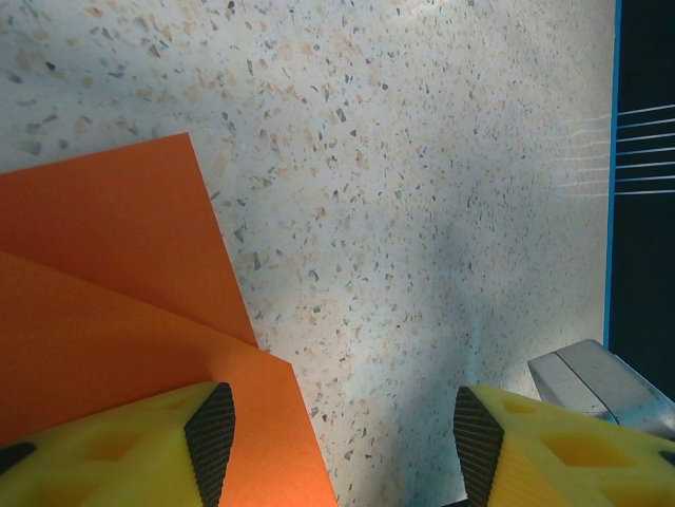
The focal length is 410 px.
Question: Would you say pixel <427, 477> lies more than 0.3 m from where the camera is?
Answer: no

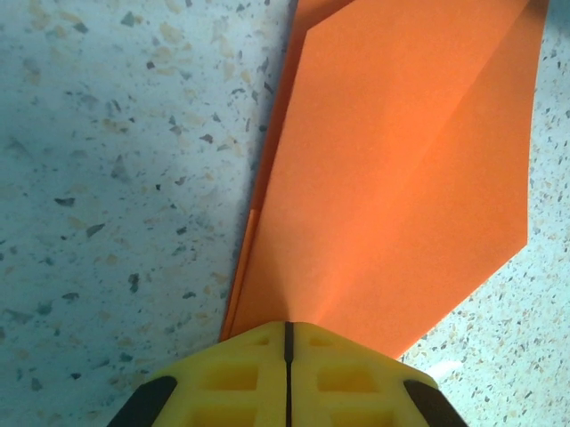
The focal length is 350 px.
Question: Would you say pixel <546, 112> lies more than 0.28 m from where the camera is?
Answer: no

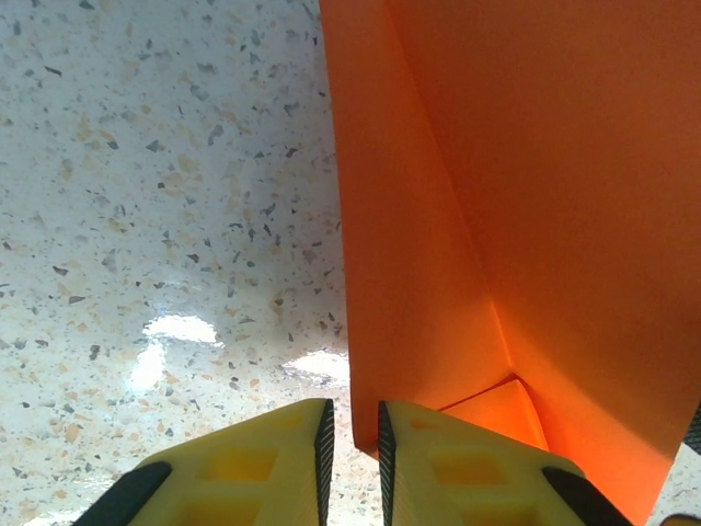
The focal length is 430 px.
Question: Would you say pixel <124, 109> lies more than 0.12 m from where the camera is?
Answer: no

